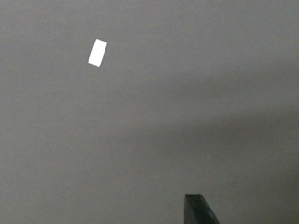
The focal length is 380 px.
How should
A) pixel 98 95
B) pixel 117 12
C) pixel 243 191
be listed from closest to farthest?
1. pixel 117 12
2. pixel 98 95
3. pixel 243 191

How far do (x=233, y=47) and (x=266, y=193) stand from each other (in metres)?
0.23

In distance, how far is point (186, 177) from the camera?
1.960 ft

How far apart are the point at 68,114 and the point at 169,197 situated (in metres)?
0.20

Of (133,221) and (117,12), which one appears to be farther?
(133,221)

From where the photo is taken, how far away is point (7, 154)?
0.58 meters

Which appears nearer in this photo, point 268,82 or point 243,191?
point 268,82

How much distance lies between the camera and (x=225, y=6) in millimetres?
524

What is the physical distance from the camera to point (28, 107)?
0.56 metres

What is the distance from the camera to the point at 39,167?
589mm

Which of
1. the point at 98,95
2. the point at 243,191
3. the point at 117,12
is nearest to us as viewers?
the point at 117,12

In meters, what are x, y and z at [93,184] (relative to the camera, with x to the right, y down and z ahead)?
(-0.090, 0.113, 0.599)

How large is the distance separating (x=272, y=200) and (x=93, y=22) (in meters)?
0.38

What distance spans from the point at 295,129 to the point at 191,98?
15.5cm

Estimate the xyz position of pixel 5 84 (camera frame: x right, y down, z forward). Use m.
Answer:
(-0.220, -0.042, 0.548)

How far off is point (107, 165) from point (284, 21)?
32.9cm

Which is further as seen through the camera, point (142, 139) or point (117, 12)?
point (142, 139)

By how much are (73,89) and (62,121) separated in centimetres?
5.4

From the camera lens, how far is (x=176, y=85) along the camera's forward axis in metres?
0.56

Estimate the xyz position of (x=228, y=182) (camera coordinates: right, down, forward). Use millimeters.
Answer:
(117, 106, 601)

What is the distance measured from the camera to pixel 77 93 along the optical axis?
1.822ft

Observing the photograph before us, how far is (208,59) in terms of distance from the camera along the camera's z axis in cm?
54.5

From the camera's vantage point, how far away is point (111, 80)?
551 millimetres
